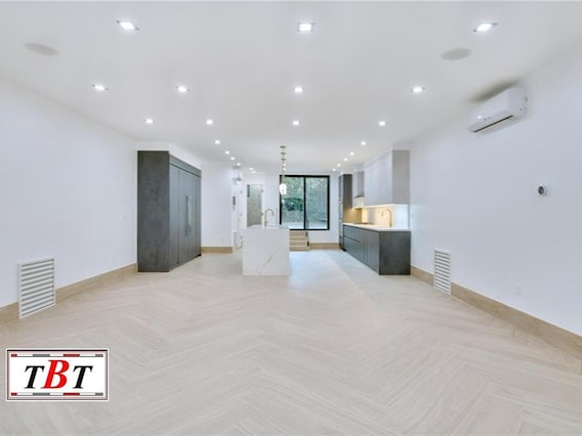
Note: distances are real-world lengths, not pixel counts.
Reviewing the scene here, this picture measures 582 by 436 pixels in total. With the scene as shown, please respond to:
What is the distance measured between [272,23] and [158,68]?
4.90 ft

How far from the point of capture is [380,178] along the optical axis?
7.62 m

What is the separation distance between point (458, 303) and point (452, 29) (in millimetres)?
3654

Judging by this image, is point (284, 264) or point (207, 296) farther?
point (284, 264)

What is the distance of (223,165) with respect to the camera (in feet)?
32.6

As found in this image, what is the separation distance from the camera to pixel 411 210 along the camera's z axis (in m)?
6.66

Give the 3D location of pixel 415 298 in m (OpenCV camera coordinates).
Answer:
(1.97, 1.27, 4.75)

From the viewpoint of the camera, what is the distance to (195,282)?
19.0ft

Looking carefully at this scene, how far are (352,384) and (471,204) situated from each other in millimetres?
3410

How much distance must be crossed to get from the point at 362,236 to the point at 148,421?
268 inches

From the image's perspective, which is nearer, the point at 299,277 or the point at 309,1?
the point at 309,1

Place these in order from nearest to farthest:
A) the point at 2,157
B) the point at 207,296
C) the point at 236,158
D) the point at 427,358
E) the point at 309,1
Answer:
the point at 309,1 → the point at 427,358 → the point at 2,157 → the point at 207,296 → the point at 236,158

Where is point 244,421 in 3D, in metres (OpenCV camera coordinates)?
(-0.29, 1.28, 1.92)

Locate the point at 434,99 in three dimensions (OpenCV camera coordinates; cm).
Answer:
(199, -163, 416)

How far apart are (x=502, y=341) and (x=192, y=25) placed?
4.23 metres

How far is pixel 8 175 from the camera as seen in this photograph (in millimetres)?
3736

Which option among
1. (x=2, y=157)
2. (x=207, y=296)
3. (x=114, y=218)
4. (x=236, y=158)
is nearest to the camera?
(x=2, y=157)

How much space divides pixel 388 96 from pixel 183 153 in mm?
5526

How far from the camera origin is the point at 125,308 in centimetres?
422

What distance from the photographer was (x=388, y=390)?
7.38 ft

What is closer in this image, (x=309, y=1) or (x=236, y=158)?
(x=309, y=1)

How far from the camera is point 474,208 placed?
4.39 metres

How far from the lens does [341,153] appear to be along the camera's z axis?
774cm
